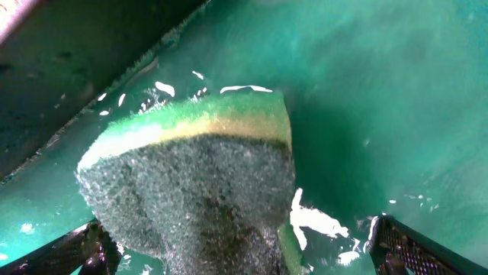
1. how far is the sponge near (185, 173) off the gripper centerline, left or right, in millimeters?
left by 13
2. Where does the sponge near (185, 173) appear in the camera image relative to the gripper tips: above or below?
above
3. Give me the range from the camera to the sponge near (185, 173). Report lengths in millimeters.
58
